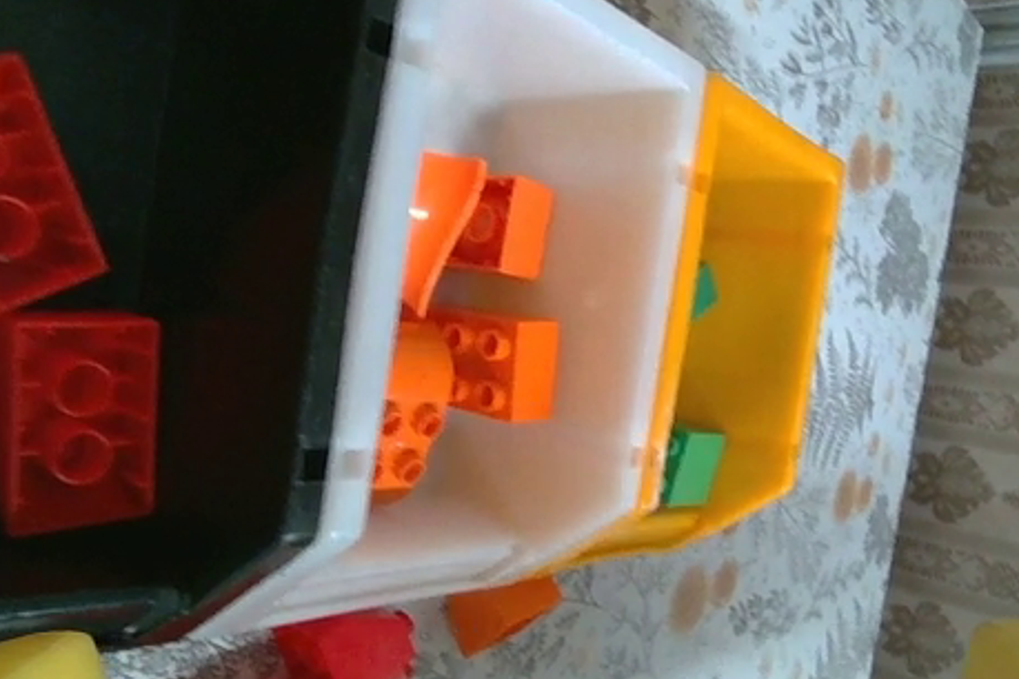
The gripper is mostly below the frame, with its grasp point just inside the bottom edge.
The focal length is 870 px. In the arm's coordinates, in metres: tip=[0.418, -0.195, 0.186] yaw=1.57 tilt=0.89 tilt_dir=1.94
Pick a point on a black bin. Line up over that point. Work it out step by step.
Black bin: at (260, 138)
Going straight down, the gripper lands at: (25, 441)
Gap right in the image ~ 0.045 m
Gap up in the image ~ 0.064 m
Image right, in the arm's axes = (cos(yaw), sin(yaw)) = (cos(1.57), sin(1.57)) = (0.001, 1.000)
Image up, in the arm's axes = (-sin(yaw), cos(yaw)) = (-1.000, 0.001)
Move = gap right * image right + gap up * image up = 0.045 * (0.001, 1.000) + 0.064 * (-1.000, 0.001) = (-0.064, 0.045) m
Goal = tip + move = (0.418, -0.195) + (-0.064, 0.045) = (0.354, -0.150) m
Distance to move = sqrt((-0.064)**2 + 0.045**2) = 0.078 m
Lined up before the move (within 0.02 m)? 0.078 >= 0.02, so no
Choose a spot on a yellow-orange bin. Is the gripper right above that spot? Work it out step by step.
Yellow-orange bin: at (764, 260)
Going straight down, the gripper lands at: (25, 441)
Gap right in the image ~ 0.281 m
Gap up in the image ~ 0.023 m
Image right, in the arm's axes = (cos(yaw), sin(yaw)) = (cos(1.57), sin(1.57)) = (0.001, 1.000)
Image up, in the arm's axes = (-sin(yaw), cos(yaw)) = (-1.000, 0.001)
Move = gap right * image right + gap up * image up = 0.281 * (0.001, 1.000) + 0.023 * (-1.000, 0.001) = (-0.023, 0.281) m
Goal = tip + move = (0.418, -0.195) + (-0.023, 0.281) = (0.395, 0.086) m
Distance to move = sqrt((-0.023)**2 + 0.281**2) = 0.282 m
Lined up (within 0.02 m)? 0.282 >= 0.02, so no
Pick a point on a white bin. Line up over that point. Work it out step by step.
White bin: at (531, 63)
Going straight down, the gripper lands at: (25, 441)
Gap right in the image ~ 0.139 m
Gap up in the image ~ 0.090 m
Image right, in the arm's axes = (cos(yaw), sin(yaw)) = (cos(1.57), sin(1.57)) = (0.001, 1.000)
Image up, in the arm's axes = (-sin(yaw), cos(yaw)) = (-1.000, 0.001)
Move = gap right * image right + gap up * image up = 0.139 * (0.001, 1.000) + 0.090 * (-1.000, 0.001) = (-0.090, 0.139) m
Goal = tip + move = (0.418, -0.195) + (-0.090, 0.139) = (0.328, -0.056) m
Distance to move = sqrt((-0.090)**2 + 0.139**2) = 0.166 m
Lined up before the move (within 0.02 m)? 0.166 >= 0.02, so no
